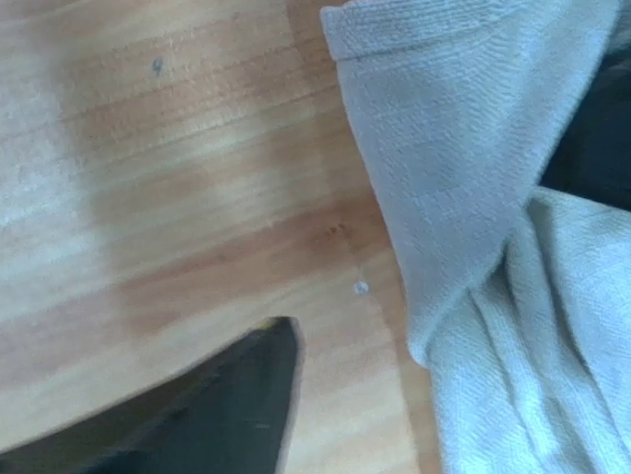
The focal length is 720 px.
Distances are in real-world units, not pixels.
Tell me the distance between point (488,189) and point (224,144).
about 56 mm

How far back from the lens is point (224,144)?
about 160 mm

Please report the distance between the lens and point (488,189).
about 141 mm

